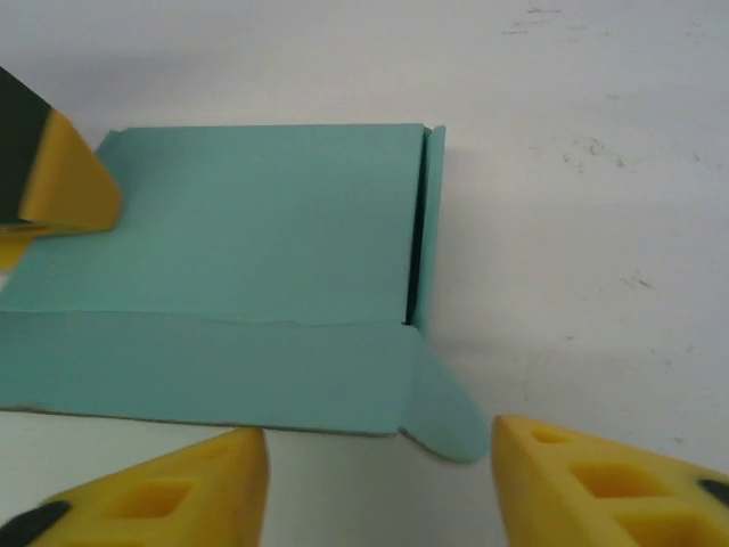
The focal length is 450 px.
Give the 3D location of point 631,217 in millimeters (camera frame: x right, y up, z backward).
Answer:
(118, 25, -196)

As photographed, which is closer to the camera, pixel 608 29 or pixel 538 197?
pixel 538 197

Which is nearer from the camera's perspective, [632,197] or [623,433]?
[623,433]

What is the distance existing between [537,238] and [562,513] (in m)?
0.15

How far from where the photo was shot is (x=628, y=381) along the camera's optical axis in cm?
15.7

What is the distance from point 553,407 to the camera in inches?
6.11

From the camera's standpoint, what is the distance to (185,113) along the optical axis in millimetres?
275

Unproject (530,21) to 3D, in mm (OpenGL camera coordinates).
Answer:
(108, 167, -292)

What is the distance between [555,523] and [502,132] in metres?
0.21

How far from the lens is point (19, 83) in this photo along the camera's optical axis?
0.356ft

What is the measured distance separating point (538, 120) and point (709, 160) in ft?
0.27

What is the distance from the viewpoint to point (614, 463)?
0.229 ft

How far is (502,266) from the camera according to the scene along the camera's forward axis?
19.0 centimetres

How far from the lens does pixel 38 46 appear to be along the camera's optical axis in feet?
1.14

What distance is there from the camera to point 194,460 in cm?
7.6

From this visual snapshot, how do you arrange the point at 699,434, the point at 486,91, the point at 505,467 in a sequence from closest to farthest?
1. the point at 505,467
2. the point at 699,434
3. the point at 486,91

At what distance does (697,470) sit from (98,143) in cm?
31.3
